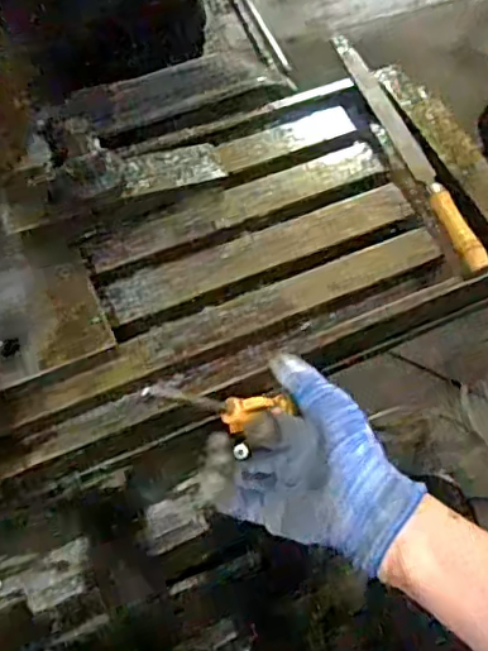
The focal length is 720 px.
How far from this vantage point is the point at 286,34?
1.91m

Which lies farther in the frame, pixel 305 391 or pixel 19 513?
pixel 19 513

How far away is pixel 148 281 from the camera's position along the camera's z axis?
54.1 cm

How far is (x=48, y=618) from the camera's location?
617 mm

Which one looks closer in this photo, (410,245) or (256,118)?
(410,245)

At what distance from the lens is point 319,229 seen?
1.723 feet

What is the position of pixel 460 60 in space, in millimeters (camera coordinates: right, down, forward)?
(432, -530, 1369)

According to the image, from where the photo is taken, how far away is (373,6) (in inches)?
77.26

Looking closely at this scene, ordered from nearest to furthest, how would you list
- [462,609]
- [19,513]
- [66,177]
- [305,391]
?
[462,609], [305,391], [66,177], [19,513]

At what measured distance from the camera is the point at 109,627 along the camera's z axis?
0.63m

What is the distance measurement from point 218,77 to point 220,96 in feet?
0.06

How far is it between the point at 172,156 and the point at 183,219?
4.9 cm

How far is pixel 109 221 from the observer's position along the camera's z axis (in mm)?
535

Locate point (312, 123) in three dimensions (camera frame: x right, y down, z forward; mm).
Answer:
(61, -179, 620)

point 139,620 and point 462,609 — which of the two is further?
point 139,620

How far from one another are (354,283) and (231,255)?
9.9 centimetres

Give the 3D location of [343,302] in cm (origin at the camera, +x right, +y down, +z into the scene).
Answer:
(7.9, -1.9, 55.9)

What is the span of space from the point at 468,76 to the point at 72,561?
1180 mm

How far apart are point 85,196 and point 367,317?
22.3cm

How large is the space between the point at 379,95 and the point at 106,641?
52.2cm

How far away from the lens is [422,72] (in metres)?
1.40

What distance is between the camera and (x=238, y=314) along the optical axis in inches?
20.55

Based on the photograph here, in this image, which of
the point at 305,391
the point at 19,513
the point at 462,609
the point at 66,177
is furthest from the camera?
the point at 19,513
